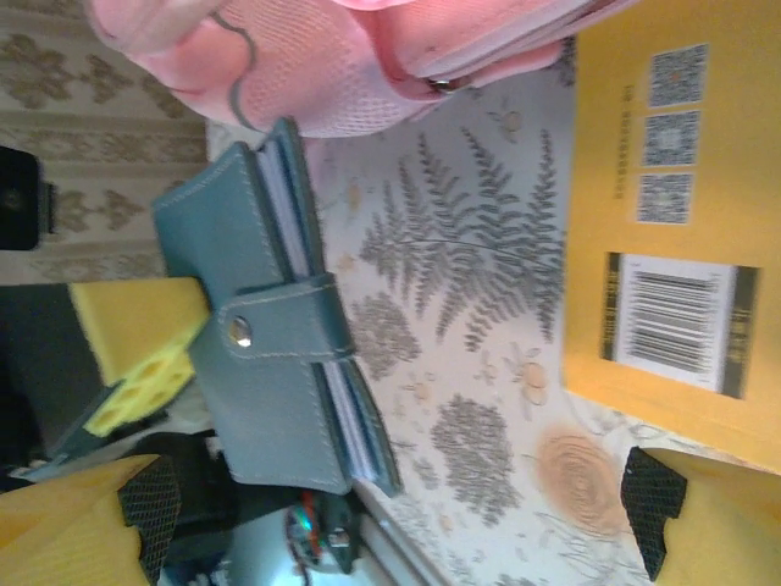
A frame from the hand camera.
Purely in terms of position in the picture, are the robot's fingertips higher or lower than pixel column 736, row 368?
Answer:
lower
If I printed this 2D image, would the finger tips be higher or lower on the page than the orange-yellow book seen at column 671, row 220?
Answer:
lower
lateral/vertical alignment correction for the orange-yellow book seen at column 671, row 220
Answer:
right: 73 mm, up: 36 mm
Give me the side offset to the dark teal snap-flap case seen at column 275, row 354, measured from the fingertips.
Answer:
left: 35 mm
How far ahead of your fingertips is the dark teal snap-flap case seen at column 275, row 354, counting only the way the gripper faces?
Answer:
48 mm
